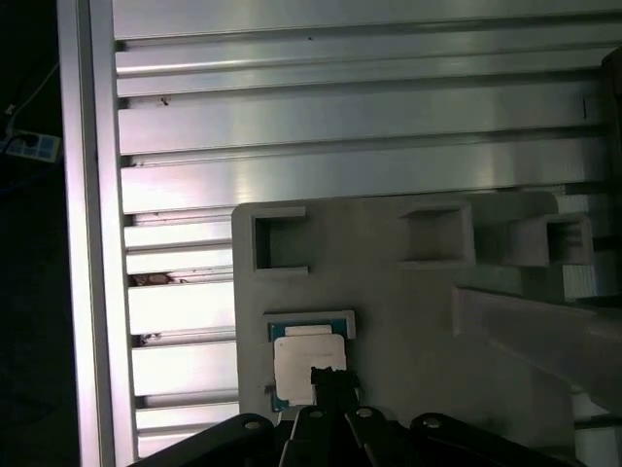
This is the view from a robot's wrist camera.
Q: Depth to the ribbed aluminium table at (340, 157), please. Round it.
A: ~26 centimeters
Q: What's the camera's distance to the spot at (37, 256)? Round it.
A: ~104 centimeters
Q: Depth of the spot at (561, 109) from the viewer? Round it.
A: ~26 centimeters
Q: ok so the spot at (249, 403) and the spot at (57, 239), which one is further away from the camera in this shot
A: the spot at (57, 239)
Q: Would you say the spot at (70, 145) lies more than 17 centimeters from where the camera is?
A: yes
